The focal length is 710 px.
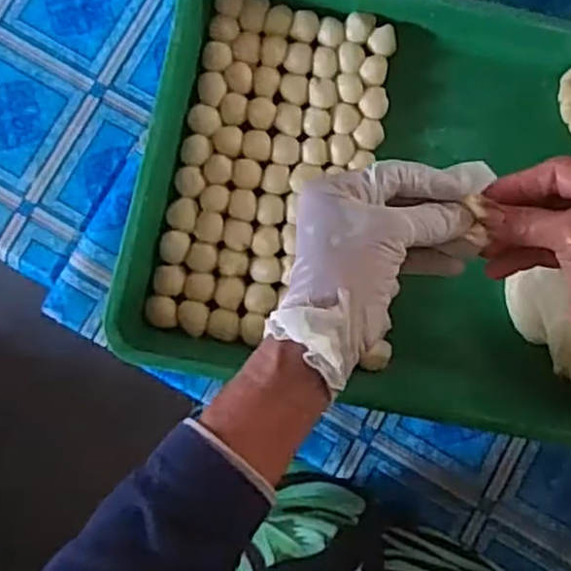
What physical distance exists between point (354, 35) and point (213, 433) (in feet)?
0.898

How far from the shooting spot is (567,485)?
1.666 ft

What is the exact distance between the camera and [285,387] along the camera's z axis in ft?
1.143

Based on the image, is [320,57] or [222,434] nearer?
[222,434]

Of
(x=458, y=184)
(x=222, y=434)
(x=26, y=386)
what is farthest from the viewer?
(x=26, y=386)

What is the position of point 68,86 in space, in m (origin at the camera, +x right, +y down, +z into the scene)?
(-0.160, -0.149, 0.528)

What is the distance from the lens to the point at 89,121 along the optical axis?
529mm

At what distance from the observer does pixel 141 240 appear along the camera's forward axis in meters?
0.468

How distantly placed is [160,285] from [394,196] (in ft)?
0.590

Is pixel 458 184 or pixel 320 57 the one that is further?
pixel 320 57

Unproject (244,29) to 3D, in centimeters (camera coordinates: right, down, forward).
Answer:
(-2.8, -17.5, 46.7)

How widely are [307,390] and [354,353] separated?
31 mm

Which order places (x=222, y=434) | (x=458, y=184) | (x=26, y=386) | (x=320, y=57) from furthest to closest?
(x=26, y=386) > (x=320, y=57) > (x=458, y=184) > (x=222, y=434)

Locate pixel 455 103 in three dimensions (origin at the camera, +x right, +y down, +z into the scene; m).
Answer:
(0.119, -0.127, 0.475)

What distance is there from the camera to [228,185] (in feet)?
1.585

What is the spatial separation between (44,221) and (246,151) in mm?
164

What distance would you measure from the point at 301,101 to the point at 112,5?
6.78 inches

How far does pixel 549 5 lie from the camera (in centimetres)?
47.3

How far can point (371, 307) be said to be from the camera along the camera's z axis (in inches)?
14.20

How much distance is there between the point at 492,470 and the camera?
508 millimetres

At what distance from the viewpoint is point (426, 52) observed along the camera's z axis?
1.537ft

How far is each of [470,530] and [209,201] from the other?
0.932 feet
